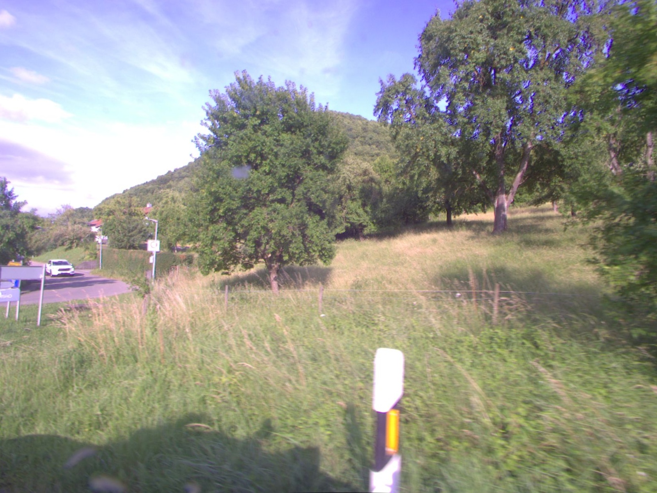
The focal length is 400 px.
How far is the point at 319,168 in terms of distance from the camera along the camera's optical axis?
15143 mm

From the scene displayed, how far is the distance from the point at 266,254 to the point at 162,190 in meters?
60.0

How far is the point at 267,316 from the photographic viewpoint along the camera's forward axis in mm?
8220

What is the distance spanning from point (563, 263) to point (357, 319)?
10.4m

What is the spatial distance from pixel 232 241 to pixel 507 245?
1404 centimetres

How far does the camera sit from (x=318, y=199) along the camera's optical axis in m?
13.8

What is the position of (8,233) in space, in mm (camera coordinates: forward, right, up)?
(22841, -17742, 701)

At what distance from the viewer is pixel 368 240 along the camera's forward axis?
3602cm

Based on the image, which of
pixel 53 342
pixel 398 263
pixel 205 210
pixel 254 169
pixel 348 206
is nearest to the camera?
pixel 53 342

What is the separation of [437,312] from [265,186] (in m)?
7.01

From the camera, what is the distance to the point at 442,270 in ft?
57.1

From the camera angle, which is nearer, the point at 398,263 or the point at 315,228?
the point at 315,228

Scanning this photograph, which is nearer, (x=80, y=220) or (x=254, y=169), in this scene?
(x=254, y=169)

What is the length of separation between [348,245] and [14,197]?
22.5 m

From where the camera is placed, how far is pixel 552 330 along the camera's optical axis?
17.6 ft

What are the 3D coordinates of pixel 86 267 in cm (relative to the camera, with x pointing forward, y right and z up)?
(5230, -3091, -258)

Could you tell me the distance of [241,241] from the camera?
1579 centimetres

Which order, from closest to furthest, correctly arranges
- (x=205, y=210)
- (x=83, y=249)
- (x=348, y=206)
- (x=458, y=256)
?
(x=205, y=210)
(x=458, y=256)
(x=348, y=206)
(x=83, y=249)

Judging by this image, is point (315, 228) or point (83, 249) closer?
point (315, 228)

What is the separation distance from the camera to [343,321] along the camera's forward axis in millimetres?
7498

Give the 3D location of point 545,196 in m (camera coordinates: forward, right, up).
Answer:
(36.64, 20.00, 4.41)

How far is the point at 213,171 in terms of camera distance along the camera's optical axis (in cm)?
1315

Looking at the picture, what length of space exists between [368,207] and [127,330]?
1162 inches
